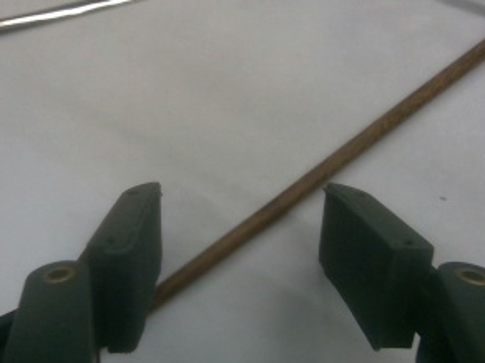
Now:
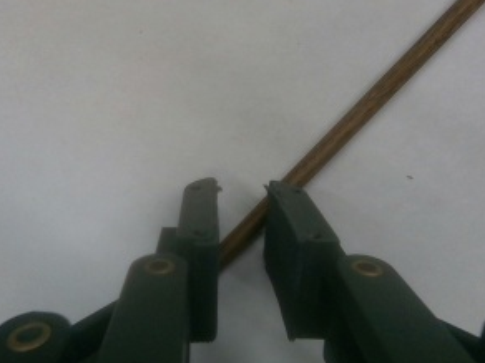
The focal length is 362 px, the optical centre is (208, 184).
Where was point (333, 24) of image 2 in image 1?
[340, 70]
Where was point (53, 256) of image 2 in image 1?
hidden
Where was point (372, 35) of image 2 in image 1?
[378, 77]
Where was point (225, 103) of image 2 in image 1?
[251, 144]
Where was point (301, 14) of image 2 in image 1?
[310, 65]
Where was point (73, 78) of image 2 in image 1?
[108, 133]
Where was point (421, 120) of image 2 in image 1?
[440, 145]
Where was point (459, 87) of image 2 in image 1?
[469, 113]
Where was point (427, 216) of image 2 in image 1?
[470, 234]
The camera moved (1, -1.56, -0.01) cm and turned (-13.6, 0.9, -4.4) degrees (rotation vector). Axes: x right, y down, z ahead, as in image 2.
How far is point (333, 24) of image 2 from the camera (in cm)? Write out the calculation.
Match in image 1: (340, 70)
Lens distortion: small
Without the rotation = (340, 70) rotated by (13.6, -0.9, 4.4) degrees = (360, -21)
Disparity in y = -21 - 24 = -45 px
Pixels from centre = -21 - 184 = -205 px
Depth = (focal length · move down - pixels from centre · move ahead) / disparity = (362 · (-1.56) - (-205) · (-0.01)) / (-45) = (-564.72 - 2.05) / (-45) = -566.77 / (-45) = 12.6 cm
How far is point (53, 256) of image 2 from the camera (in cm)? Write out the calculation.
Match in image 1: hidden, so can't triangulate
Depth by eye ≈ 11.0 cm
